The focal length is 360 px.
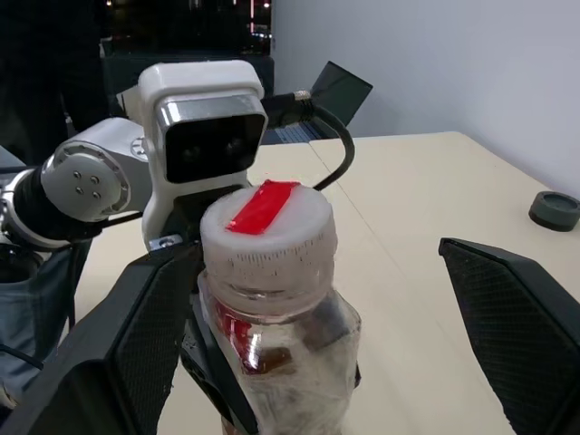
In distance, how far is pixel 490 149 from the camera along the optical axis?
2.399ft

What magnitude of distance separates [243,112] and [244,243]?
0.059 metres

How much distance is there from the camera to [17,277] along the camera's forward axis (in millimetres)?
282

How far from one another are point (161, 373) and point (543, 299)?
7.6 centimetres

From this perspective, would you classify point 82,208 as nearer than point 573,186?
Yes

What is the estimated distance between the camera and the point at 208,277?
108 millimetres

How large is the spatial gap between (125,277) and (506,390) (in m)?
0.084

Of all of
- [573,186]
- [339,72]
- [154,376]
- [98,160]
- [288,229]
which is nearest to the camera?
[154,376]

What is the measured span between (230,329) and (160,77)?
8.9 cm

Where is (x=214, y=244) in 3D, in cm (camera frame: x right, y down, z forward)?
(-1.9, 0.7, 9.7)

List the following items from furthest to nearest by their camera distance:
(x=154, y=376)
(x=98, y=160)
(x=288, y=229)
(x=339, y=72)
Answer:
1. (x=339, y=72)
2. (x=98, y=160)
3. (x=288, y=229)
4. (x=154, y=376)

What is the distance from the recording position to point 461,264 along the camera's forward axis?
3.65 inches

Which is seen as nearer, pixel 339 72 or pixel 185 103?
pixel 185 103

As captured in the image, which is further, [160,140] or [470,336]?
[160,140]

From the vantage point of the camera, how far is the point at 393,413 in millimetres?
302

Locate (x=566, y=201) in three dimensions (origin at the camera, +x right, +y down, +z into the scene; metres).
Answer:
(0.422, -0.025, 0.525)

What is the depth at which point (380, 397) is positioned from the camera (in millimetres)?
313

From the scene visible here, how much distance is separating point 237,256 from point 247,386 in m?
0.047

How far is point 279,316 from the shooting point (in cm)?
10.4

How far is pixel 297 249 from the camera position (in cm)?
9.3

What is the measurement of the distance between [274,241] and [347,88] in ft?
2.952

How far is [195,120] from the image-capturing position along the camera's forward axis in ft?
0.398

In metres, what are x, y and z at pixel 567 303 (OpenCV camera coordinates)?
(0.052, 0.016, 0.065)
